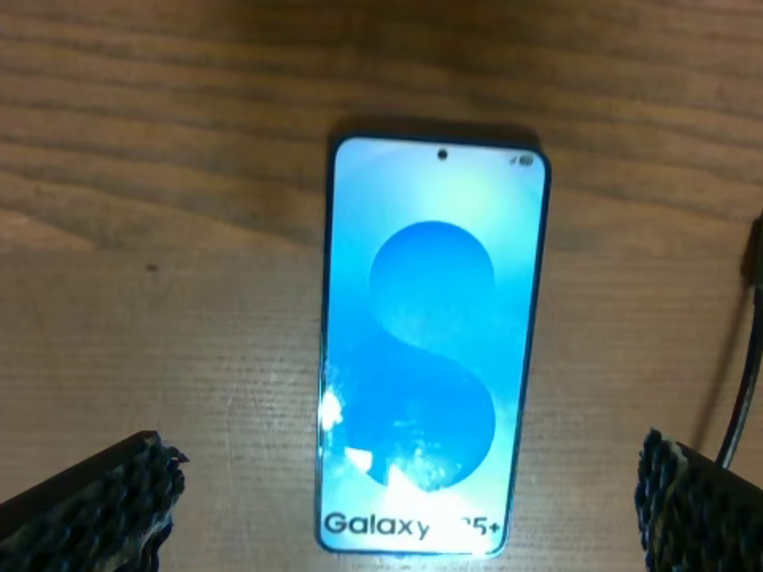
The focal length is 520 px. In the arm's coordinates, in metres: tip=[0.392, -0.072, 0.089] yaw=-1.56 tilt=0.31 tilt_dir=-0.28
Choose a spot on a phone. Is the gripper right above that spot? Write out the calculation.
Phone: pixel (437, 199)
Spot straight below the gripper: (387, 343)
Offset right in the picture: about 0.017 m
Offset up in the picture: about 0.050 m
Picture right, in the arm's axes = (cos(yaw), sin(yaw)) = (cos(-1.56), sin(-1.56)) = (0.011, -1.000)
Picture up, in the arm's axes = (-sin(yaw), cos(yaw)) = (1.000, 0.011)
Move = offset right * picture right + offset up * picture up = 0.017 * (0.011, -1.000) + 0.050 * (1.000, 0.011) = (0.050, -0.016) m
New position = tip + move = (0.392, -0.072) + (0.050, -0.016) = (0.442, -0.088) m
Length of the move = sqrt(0.050^2 + (-0.016)^2) = 0.052 m
Lined up (within 0.02 m)? 0.052 >= 0.02, so no
